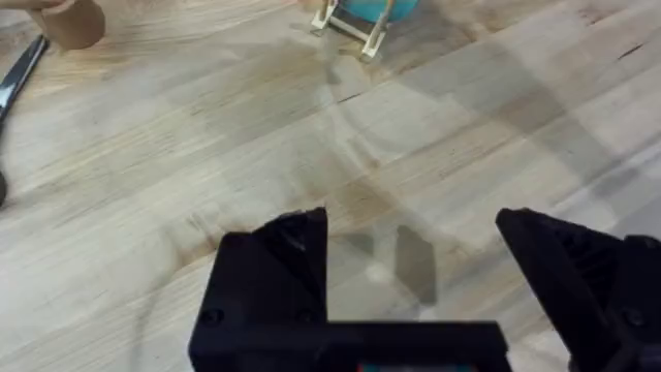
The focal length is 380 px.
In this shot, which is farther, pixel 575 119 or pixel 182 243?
pixel 575 119

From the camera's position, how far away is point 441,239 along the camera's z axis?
422 millimetres

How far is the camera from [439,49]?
0.476m

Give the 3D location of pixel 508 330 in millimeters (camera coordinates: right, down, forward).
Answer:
(198, 153, 410)

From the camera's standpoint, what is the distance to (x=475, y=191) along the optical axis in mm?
441

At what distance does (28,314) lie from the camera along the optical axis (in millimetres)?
351

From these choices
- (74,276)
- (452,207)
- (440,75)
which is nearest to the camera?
(74,276)

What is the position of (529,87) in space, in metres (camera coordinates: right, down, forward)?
(0.259, -0.131, 0.483)

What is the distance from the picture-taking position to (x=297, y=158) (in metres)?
0.419

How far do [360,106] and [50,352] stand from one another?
15.64 inches

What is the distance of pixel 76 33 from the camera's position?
391mm

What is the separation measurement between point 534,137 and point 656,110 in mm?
191

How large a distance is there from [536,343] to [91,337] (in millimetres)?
455

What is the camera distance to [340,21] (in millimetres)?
452

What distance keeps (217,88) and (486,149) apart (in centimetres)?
32.5

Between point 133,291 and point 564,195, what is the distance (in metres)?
0.493

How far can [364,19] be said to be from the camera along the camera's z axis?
1.520 feet

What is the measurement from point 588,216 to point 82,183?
57.0 cm

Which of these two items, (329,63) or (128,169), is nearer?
(128,169)

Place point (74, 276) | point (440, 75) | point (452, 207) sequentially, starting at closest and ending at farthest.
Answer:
point (74, 276) < point (452, 207) < point (440, 75)

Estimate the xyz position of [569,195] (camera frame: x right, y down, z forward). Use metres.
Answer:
(0.294, 0.007, 0.457)

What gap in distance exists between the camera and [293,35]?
45.2 cm

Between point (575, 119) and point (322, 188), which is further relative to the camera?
point (575, 119)
